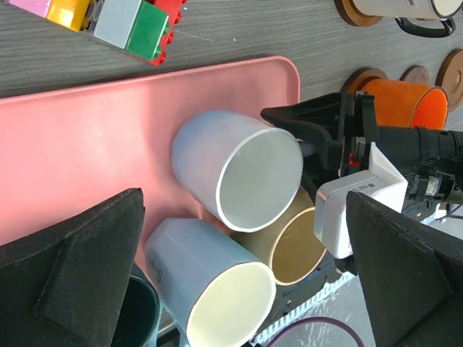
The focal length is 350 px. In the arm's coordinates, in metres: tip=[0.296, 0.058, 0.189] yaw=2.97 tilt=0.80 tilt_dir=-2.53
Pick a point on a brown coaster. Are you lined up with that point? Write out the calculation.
Brown coaster: pixel (356, 18)
Spot straight below the gripper: (117, 118)
Gap right in the picture ~ 0.276 m
Gap up in the picture ~ 0.080 m
Picture right, in the arm's axes = (cos(yaw), sin(yaw)) = (cos(2.97), sin(2.97)) = (-0.985, 0.171)
Picture up, in the arm's axes = (-sin(yaw), cos(yaw)) = (-0.171, -0.985)
Move = gap right * picture right + gap up * picture up = 0.276 * (-0.985, 0.171) + 0.080 * (-0.171, -0.985) = (-0.286, -0.032) m
Target = tip + move = (0.296, 0.058) + (-0.286, -0.032) = (0.010, 0.026) m
Length of the move = sqrt((-0.286)**2 + (-0.032)**2) = 0.288 m
Lined up (within 0.02 m)? 0.288 >= 0.02, so no
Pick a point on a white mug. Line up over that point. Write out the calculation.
White mug: pixel (248, 196)
Spot straight below the gripper: (117, 118)
Gap right in the picture ~ 0.085 m
Gap up in the picture ~ -0.069 m
Picture right, in the arm's axes = (cos(yaw), sin(yaw)) = (cos(2.97), sin(2.97)) = (-0.985, 0.171)
Picture up, in the arm's axes = (-sin(yaw), cos(yaw)) = (-0.171, -0.985)
Move = gap right * picture right + gap up * picture up = 0.085 * (-0.985, 0.171) + (-0.069) * (-0.171, -0.985) = (-0.072, 0.083) m
Target = tip + move = (0.296, 0.058) + (-0.072, 0.083) = (0.224, 0.141) m
Length of the move = sqrt((-0.072)**2 + 0.083**2) = 0.110 m
Lined up to begin with (within 0.02 m)? 0.110 >= 0.02, so no
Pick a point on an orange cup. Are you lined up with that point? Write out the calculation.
Orange cup: pixel (410, 105)
Spot straight below the gripper: (117, 118)
Gap right in the picture ~ 0.293 m
Gap up in the picture ~ -0.010 m (measured parallel to the ground, though from here the point appears above the landing spot)
Picture right, in the arm's axes = (cos(yaw), sin(yaw)) = (cos(2.97), sin(2.97)) = (-0.985, 0.171)
Picture up, in the arm's axes = (-sin(yaw), cos(yaw)) = (-0.171, -0.985)
Move = gap right * picture right + gap up * picture up = 0.293 * (-0.985, 0.171) + (-0.010) * (-0.171, -0.985) = (-0.287, 0.060) m
Target = tip + move = (0.296, 0.058) + (-0.287, 0.060) = (0.009, 0.118) m
Length of the move = sqrt((-0.287)**2 + 0.060**2) = 0.293 m
Lined up (within 0.02 m)? 0.293 >= 0.02, so no
